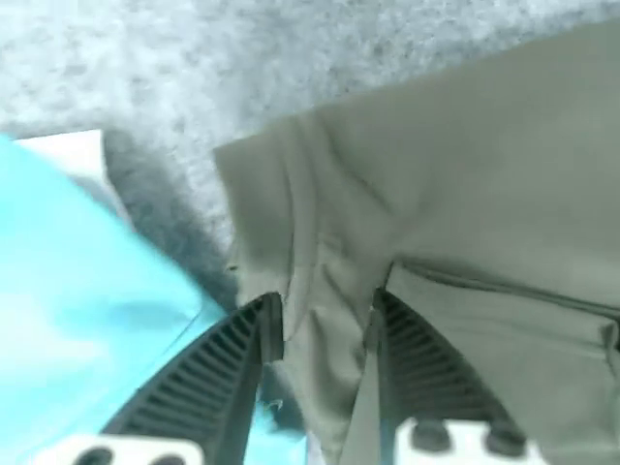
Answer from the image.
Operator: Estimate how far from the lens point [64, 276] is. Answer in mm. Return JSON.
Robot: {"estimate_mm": 122}
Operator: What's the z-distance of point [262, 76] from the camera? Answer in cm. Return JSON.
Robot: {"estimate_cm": 14.5}
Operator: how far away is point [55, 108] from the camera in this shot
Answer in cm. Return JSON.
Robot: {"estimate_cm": 15.0}
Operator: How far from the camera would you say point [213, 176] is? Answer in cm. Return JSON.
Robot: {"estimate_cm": 15.5}
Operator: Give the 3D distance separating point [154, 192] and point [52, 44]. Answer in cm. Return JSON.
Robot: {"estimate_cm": 5.7}
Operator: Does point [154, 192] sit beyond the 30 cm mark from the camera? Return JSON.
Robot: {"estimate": false}
